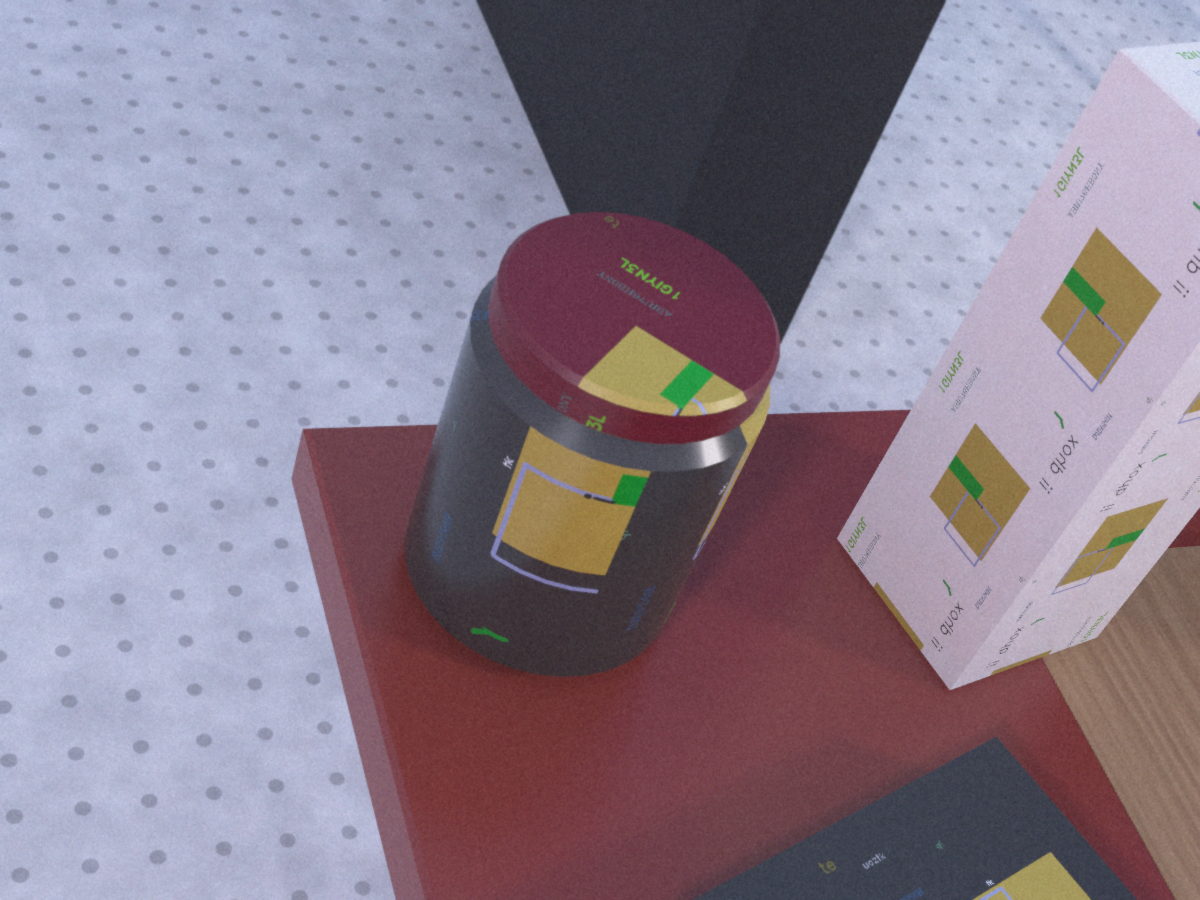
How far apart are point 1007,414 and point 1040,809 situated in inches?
4.72

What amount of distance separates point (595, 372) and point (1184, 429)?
181 millimetres

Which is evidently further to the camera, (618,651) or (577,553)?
(618,651)

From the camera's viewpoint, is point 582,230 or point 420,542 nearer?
point 582,230

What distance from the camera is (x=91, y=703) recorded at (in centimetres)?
124.7

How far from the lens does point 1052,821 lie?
50.8 centimetres

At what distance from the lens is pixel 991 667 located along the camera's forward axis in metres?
0.567

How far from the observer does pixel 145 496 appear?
1.394 meters

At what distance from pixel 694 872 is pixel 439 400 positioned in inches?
43.58

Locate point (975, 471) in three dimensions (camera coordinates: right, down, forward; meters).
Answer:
(0.119, 0.007, 0.534)

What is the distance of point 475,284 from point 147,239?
12.59 inches

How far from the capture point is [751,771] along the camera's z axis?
0.519 m

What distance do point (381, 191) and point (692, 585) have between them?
125.9cm

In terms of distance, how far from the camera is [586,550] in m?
0.473

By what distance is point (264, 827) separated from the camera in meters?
1.217

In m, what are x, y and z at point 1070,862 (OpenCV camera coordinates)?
(0.139, 0.122, 0.499)

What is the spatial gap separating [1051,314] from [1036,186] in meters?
1.713

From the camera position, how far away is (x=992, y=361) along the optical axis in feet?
1.701

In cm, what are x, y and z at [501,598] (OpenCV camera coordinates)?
(-2.9, 4.3, 49.4)

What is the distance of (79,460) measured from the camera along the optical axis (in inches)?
55.14
